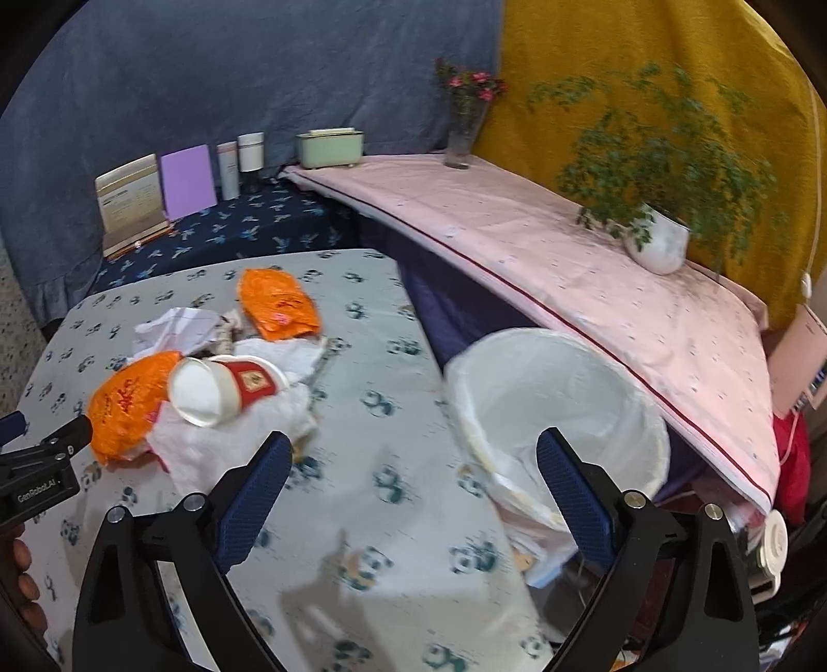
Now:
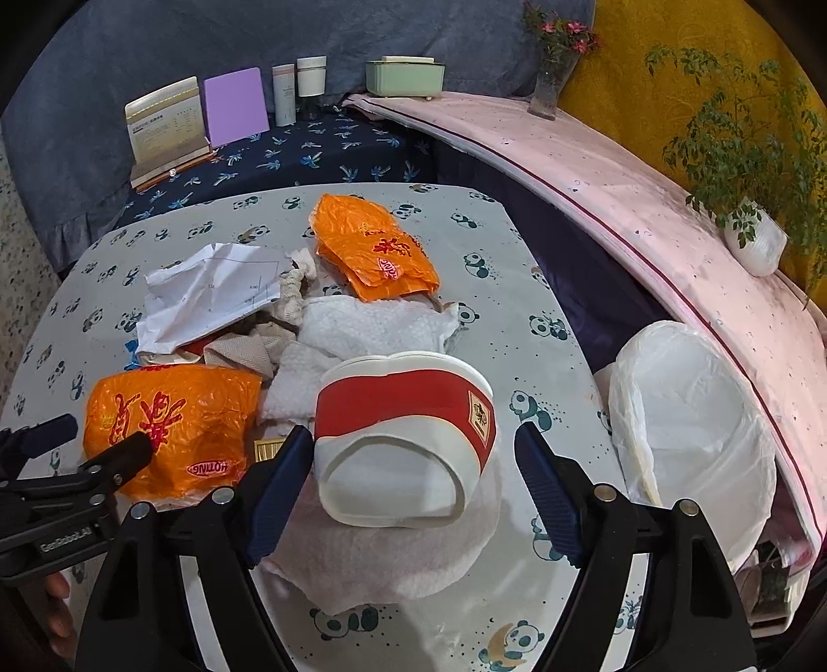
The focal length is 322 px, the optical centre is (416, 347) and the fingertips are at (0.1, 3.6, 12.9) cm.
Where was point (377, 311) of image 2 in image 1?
[277, 347]
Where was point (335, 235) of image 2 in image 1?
[252, 298]
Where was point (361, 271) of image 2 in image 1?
[265, 321]
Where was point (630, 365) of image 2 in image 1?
[460, 364]
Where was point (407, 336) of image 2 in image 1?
[290, 359]
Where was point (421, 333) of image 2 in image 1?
[299, 356]
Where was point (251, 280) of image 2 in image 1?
[198, 330]
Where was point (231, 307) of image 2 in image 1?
[187, 347]
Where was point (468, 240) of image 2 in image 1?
[352, 292]
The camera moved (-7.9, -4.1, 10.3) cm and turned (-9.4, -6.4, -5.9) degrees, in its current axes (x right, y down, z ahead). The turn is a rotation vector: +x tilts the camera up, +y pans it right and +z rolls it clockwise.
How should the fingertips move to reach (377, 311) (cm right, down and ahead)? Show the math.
In image 1: (277, 347)
Lens distortion: too large to triangulate
Depth by eye ≈ 21.8 cm
Right of the camera = (x − centre x) × depth ÷ focal length = (377 − 416) × 21.8 ÷ 322 = -2.6 cm
Down from the camera = (y − centre y) × depth ÷ focal length = (311 − 347) × 21.8 ÷ 322 = -2.4 cm
Offset = (right, down, depth) − fingertips = (-2.6, -2.4, 21.8) − (0.1, 3.6, 12.9) = (-2.7, -6.0, 8.9) cm
Between the fingers? no
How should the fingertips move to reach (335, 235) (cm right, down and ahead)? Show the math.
In image 1: (252, 298)
Lens distortion: too large to triangulate
Depth by eye ≈ 23.5 cm
Right of the camera ≈ -6.3 cm
Down from the camera ≈ -8.8 cm
Offset = (right, down, depth) − fingertips = (-6.3, -8.8, 23.5) − (0.1, 3.6, 12.9) = (-6.4, -12.4, 10.6) cm
Between the fingers? no
